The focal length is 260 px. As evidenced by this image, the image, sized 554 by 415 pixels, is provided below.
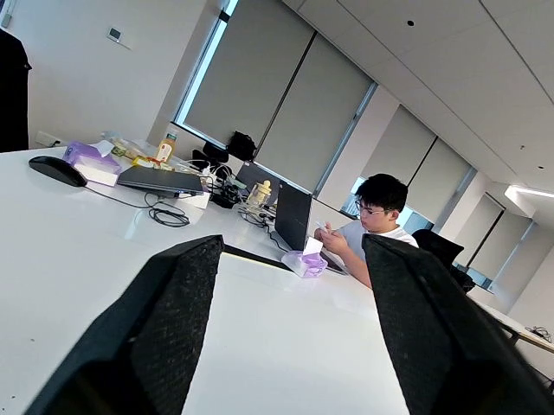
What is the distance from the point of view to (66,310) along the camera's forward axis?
0.862 ft

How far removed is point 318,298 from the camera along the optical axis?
0.667 m

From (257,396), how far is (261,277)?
325mm

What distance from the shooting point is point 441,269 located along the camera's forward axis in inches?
2.67

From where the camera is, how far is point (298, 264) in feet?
2.488

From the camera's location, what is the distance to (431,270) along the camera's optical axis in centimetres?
6.8

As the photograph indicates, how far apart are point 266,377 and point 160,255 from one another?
302 millimetres

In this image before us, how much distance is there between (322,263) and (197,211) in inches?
17.05

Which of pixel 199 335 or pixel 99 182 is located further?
pixel 99 182

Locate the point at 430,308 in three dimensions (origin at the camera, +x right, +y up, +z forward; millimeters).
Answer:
(32, -19, 59)

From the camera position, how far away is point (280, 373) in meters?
0.336

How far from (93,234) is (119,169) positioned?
313 mm

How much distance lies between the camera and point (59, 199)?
0.472 meters

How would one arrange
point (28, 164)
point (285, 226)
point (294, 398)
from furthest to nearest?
point (285, 226), point (28, 164), point (294, 398)

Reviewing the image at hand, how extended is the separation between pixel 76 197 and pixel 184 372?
59.3 cm

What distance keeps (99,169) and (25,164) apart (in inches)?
5.09

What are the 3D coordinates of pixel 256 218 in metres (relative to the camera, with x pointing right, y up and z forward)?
(-0.137, 0.027, 1.206)

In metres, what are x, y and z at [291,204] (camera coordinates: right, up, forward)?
(0.020, 0.076, 1.009)

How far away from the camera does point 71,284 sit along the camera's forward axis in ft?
0.982

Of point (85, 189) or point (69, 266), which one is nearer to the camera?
point (69, 266)

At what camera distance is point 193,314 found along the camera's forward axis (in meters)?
0.076

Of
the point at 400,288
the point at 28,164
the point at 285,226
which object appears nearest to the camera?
the point at 400,288

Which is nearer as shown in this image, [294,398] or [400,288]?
[400,288]
